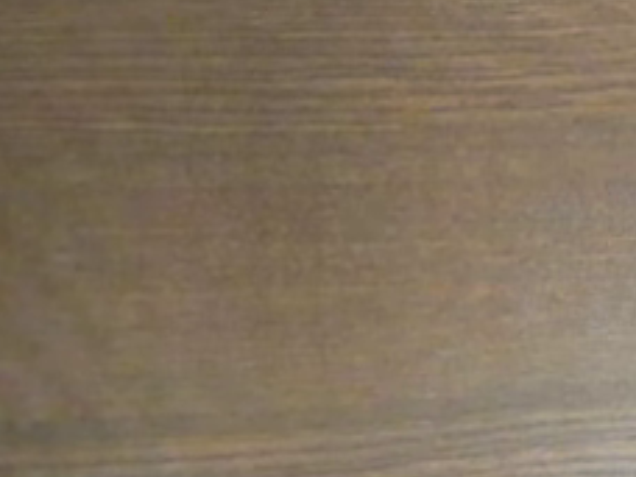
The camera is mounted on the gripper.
| lens-to-point at (612, 444) distance | 404 mm |
| lens-to-point at (305, 126) distance | 413 mm |
| lens-to-point at (324, 288) distance | 414 mm |
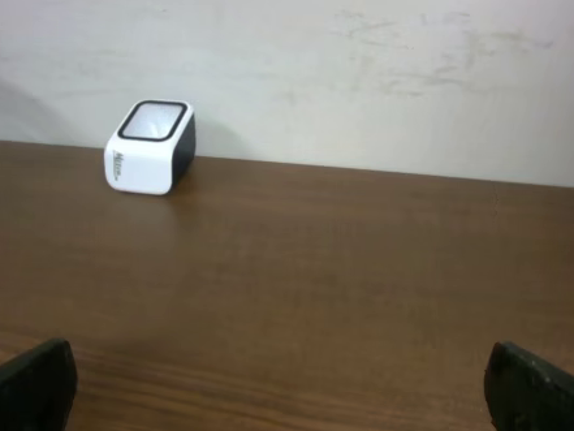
| lens-to-point at (506, 320) distance | 359 mm |
| lens-to-point at (27, 67) distance | 626 mm |
| lens-to-point at (59, 7) distance | 578 mm |
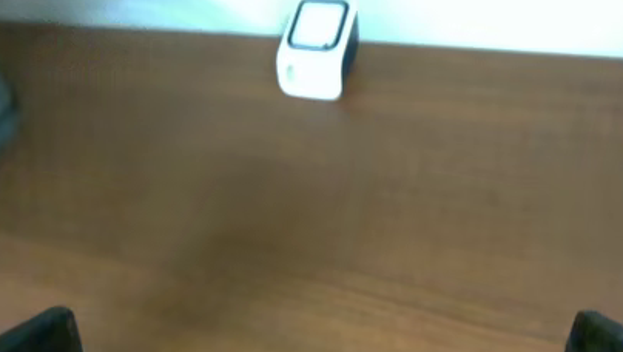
| lens-to-point at (142, 22) distance | 873 mm |
| lens-to-point at (389, 39) distance | 741 mm |
| lens-to-point at (500, 216) distance | 513 mm |
